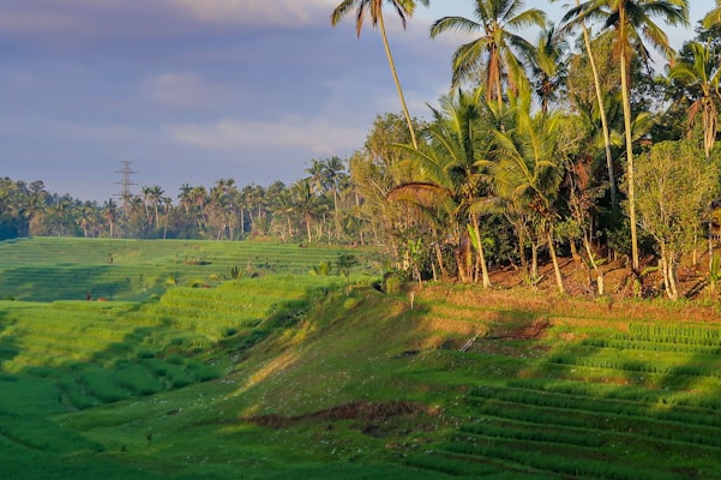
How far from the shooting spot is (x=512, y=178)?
45497 mm

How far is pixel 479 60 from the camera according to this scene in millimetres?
55737

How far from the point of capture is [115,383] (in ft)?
182

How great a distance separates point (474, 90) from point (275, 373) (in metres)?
23.5

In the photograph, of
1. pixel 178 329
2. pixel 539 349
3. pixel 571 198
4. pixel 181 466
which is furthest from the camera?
pixel 178 329

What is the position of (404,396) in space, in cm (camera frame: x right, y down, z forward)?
(172, 600, 3628)

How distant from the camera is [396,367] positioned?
4070 cm

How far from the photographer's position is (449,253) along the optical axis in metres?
59.8

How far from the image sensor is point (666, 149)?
41297 mm

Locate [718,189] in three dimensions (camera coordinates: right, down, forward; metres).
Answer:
(15.90, -2.27, 41.32)

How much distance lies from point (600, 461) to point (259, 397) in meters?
19.2

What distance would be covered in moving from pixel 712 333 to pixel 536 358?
6.77m

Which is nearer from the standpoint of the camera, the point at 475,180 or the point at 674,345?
the point at 674,345

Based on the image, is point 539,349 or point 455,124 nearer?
point 539,349

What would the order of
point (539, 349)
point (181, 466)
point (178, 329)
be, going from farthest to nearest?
point (178, 329) → point (539, 349) → point (181, 466)

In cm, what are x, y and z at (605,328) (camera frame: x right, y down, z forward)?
(1024, 367, 3921)

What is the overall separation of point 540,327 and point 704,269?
9287 millimetres

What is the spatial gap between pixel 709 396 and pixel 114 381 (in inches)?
1444

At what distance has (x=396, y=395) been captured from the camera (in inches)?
1442

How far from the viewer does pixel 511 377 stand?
120ft

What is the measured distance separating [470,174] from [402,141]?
1614 cm

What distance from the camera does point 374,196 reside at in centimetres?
5887

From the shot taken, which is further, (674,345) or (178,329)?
(178,329)
